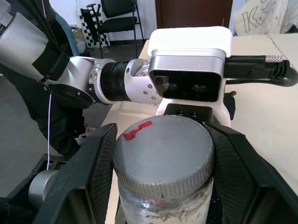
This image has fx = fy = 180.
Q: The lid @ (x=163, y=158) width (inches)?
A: 1.8 inches
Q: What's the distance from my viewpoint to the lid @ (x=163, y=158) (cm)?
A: 7.9 centimeters
